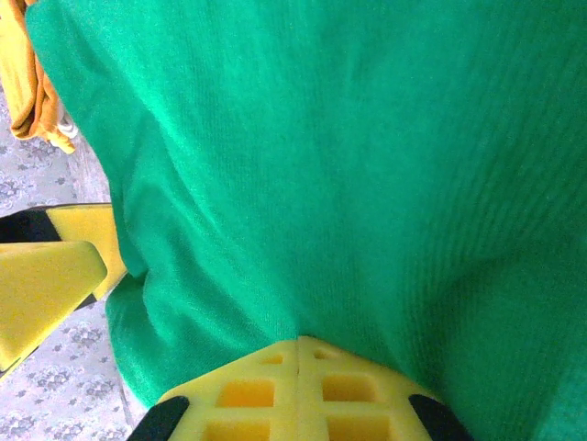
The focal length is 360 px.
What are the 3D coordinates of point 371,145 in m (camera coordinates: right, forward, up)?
(0.017, 0.077, 0.016)

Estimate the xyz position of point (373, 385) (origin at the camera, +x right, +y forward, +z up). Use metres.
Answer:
(0.015, 0.069, -0.032)

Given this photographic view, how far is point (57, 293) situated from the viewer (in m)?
0.113

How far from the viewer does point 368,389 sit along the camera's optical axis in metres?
0.071

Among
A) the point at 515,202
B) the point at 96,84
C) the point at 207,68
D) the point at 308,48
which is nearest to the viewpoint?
the point at 515,202

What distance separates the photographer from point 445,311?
0.072 meters

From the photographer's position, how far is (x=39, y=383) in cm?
61.9

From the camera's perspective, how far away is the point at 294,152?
0.092 meters

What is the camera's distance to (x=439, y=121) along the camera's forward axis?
6.6 cm

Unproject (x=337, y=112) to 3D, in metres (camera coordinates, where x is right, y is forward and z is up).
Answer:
(0.010, 0.082, 0.025)

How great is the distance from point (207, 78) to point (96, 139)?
0.283ft

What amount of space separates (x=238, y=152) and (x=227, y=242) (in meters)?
0.029

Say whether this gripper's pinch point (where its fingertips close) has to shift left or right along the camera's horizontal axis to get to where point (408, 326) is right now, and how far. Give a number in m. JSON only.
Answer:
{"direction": "right", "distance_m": 0.023}

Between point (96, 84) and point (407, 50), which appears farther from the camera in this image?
point (96, 84)

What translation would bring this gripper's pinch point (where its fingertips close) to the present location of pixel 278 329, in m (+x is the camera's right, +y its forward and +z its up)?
(-0.006, 0.011, 0.004)

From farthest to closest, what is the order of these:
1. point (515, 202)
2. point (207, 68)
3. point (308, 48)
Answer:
point (207, 68) > point (308, 48) > point (515, 202)

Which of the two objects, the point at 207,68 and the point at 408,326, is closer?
the point at 408,326

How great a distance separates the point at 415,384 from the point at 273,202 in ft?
0.183

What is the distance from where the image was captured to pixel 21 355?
0.105 m

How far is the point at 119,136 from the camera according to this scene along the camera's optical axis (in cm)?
15.7

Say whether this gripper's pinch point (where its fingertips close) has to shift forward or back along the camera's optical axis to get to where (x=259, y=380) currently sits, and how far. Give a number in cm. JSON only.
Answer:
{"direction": "back", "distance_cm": 2.2}

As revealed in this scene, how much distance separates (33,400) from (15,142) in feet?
1.437

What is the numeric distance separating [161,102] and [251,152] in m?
0.045

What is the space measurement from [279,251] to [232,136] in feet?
0.118

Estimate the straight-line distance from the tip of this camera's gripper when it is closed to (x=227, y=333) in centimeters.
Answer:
3.6

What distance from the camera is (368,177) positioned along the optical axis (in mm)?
79
